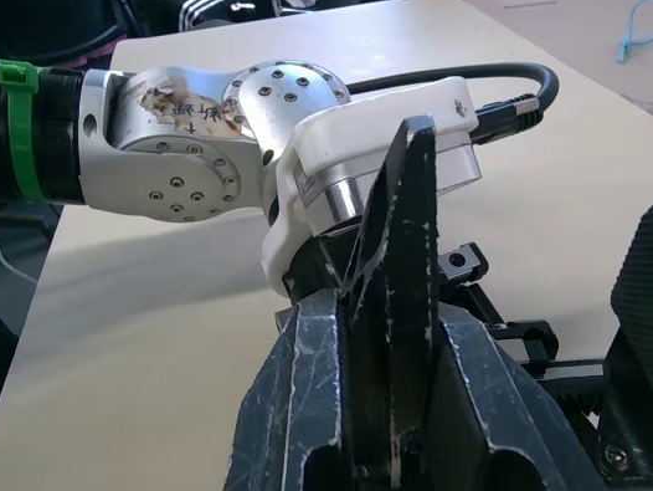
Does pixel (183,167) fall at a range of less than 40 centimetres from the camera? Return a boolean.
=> true
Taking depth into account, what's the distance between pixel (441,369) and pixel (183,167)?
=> 15.7 centimetres
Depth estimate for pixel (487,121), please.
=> 13.9 centimetres
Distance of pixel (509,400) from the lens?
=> 6.3 centimetres
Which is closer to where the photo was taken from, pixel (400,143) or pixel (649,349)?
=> pixel (400,143)
